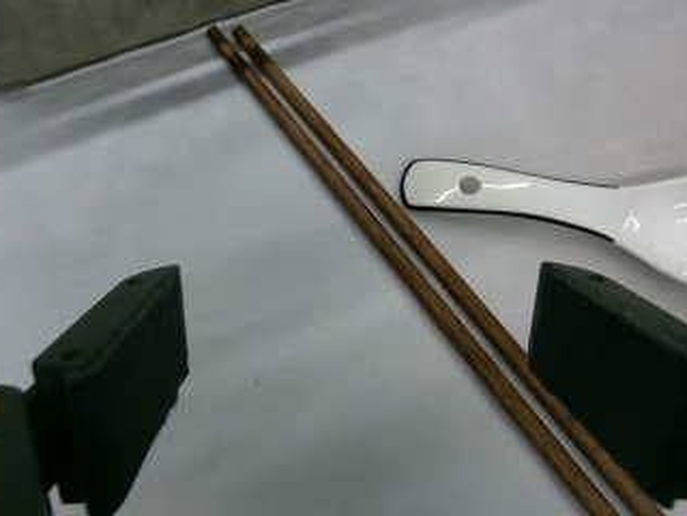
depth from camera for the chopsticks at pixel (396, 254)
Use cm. 14.9 cm.
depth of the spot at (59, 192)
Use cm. 13.8 cm.
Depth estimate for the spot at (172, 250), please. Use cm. 14.0 cm.
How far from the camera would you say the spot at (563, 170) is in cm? 16.6 cm.
